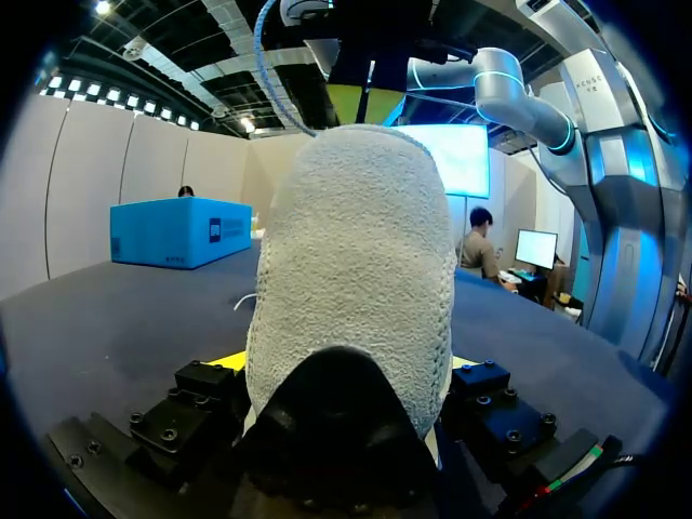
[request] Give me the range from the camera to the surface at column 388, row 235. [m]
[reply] ~0.061 m
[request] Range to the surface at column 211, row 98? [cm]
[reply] ~338.8 cm
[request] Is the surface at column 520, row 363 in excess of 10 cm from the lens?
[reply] yes
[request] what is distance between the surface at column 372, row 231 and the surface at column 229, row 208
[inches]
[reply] ~22.6 in
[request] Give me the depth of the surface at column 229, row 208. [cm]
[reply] ~52.9 cm
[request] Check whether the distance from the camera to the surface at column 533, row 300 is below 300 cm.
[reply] yes
